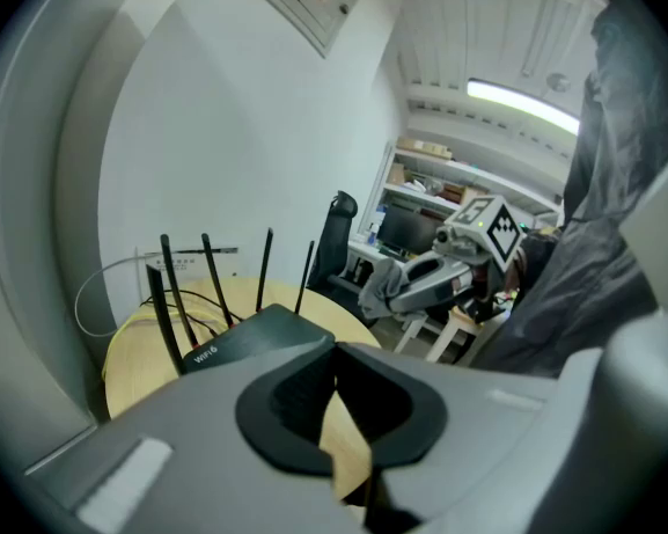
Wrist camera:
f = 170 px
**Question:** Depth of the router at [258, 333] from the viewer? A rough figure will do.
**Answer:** 12 inches

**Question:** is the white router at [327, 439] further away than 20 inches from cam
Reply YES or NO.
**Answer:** The camera can't see the white router from here.

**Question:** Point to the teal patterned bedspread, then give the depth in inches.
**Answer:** No teal patterned bedspread in view, so I can't say.

